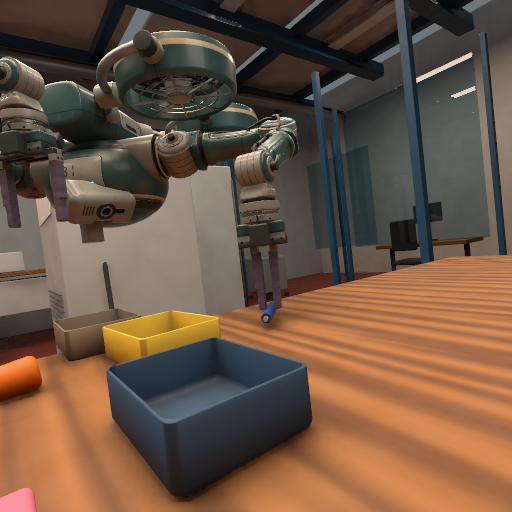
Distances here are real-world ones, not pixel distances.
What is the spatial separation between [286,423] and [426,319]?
0.346 m

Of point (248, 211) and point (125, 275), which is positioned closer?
point (248, 211)

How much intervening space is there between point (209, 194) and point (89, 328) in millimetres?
3239

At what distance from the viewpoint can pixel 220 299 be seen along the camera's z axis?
366.7 centimetres

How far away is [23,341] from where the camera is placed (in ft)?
14.614

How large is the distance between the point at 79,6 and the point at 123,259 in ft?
12.999

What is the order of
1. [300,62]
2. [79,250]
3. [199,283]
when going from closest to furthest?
[79,250]
[199,283]
[300,62]

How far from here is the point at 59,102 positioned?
0.716 metres

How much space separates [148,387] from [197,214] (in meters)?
3.317

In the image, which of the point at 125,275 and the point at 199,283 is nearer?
the point at 125,275

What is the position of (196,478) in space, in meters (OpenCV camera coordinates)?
(-0.033, 0.123, 0.192)

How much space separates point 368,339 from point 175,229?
6.604ft

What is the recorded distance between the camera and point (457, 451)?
20.4 centimetres

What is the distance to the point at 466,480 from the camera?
0.181m

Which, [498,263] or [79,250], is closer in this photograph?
[498,263]

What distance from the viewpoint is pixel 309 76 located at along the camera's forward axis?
6.757m

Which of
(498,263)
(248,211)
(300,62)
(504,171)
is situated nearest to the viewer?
(248,211)

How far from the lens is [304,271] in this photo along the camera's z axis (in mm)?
8309

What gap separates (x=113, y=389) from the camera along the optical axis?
0.897 feet

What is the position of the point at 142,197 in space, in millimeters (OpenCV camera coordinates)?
(-263, -136, 804)

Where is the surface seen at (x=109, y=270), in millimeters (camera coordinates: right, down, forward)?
(-867, 86, 2052)

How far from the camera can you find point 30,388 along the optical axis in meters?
0.379

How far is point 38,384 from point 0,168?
398 mm
